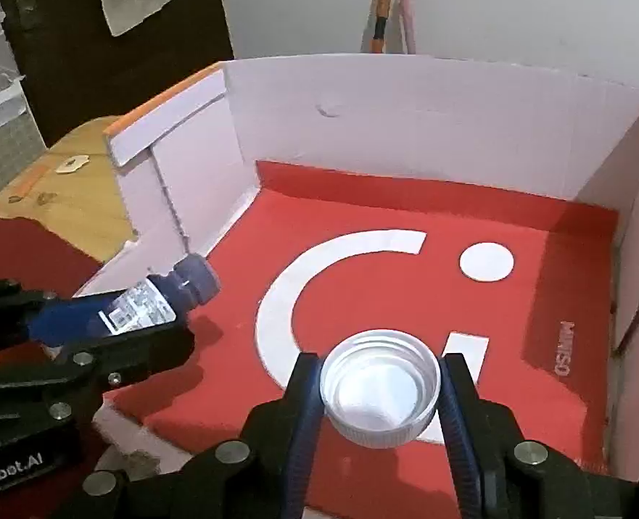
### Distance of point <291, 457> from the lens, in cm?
Approximately 7.8 cm.

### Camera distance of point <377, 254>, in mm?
Approximately 279 mm.

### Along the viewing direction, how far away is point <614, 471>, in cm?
Around 14.0 cm.

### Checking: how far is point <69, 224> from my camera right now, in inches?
Roughly 15.6 in from the viewpoint.

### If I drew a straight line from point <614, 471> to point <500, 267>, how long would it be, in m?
Close to 0.139 m.

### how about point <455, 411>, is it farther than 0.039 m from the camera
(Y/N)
Y

